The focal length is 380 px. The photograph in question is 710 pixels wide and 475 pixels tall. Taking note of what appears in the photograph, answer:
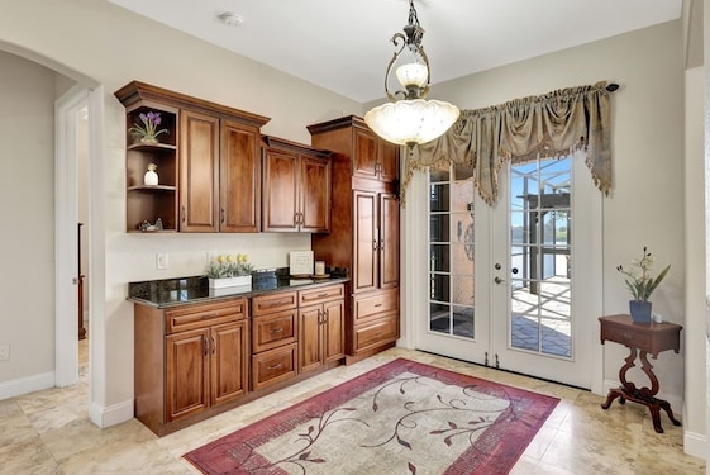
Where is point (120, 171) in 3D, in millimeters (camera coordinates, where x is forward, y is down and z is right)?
(2895, -486, -1721)

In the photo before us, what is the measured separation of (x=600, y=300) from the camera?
316cm

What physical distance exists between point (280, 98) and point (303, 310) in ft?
7.12

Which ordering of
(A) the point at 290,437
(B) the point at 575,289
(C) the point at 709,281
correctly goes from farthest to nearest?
1. (B) the point at 575,289
2. (A) the point at 290,437
3. (C) the point at 709,281

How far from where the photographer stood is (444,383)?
11.2 ft

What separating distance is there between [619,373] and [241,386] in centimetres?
298

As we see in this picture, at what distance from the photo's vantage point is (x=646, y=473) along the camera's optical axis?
210 centimetres

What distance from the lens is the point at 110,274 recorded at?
2849 mm

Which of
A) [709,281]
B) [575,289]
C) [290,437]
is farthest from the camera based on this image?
[575,289]

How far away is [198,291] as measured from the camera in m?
3.13

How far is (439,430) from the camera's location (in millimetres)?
2633

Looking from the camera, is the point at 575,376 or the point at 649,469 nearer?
the point at 649,469

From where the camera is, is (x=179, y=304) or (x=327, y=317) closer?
(x=179, y=304)

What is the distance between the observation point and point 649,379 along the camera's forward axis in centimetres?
271

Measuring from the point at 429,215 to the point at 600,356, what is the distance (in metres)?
2.11

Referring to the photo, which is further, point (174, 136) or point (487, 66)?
point (487, 66)

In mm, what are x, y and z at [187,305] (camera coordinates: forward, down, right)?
(2747, 481, -1172)

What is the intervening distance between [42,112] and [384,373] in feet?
12.8

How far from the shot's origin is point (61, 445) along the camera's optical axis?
257 cm

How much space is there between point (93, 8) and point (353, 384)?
3.52m

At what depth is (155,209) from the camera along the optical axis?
3113 mm

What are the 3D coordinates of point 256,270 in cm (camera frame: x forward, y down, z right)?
(376, 32, -96)

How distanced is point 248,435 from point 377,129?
226 centimetres
